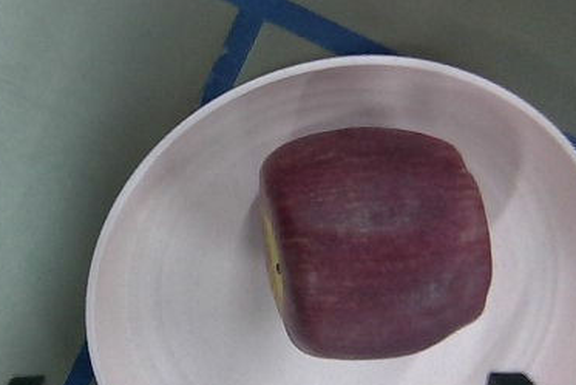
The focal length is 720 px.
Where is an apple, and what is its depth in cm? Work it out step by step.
Pixel: (372, 211)
Edges: (363, 127), (390, 356)
Apparent size = sqrt((390 - 363)^2 + (356 - 127)^2) = 231 px
Actual size: about 7.1 cm
Depth = focal length * actual size / apparent size = 720 * 7.1 / 231 = 22.1 cm
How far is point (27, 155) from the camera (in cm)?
27.2
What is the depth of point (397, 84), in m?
0.247
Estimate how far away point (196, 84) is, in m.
0.264
